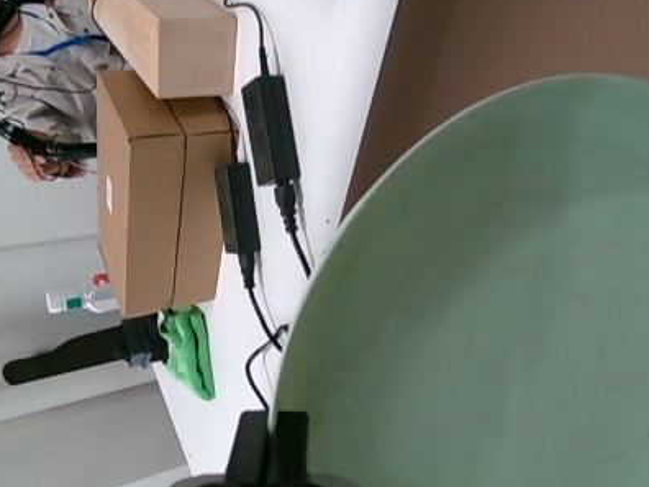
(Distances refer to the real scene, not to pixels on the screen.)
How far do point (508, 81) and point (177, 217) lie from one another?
1.692 feet

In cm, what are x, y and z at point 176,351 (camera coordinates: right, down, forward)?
(-24.2, 17.5, 104.2)

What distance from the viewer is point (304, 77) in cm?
58.1

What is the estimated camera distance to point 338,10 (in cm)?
51.2

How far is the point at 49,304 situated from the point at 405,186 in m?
1.105

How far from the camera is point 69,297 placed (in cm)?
112.8

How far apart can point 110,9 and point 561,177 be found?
804 mm

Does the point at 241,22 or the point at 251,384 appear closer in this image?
the point at 241,22

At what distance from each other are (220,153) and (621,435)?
0.616 meters

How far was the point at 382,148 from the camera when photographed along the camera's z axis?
483 millimetres

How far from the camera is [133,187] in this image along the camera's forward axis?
0.730m

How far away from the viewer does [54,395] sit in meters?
2.605

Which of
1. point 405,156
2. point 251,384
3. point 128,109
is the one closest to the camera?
point 405,156

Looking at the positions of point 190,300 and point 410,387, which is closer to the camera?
point 410,387

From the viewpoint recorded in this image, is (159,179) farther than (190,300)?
No

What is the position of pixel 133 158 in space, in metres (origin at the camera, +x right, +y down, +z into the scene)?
(-0.215, -0.096, 0.705)

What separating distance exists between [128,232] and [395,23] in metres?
0.458

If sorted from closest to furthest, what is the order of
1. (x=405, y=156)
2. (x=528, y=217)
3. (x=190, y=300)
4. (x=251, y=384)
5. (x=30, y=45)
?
(x=405, y=156) → (x=528, y=217) → (x=251, y=384) → (x=190, y=300) → (x=30, y=45)

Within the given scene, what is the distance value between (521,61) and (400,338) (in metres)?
0.238

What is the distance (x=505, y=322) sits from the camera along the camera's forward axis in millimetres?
178

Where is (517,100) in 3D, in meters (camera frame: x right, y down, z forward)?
(0.047, -0.035, 0.153)

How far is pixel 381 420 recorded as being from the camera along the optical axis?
0.555ft

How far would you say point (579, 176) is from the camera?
0.169m
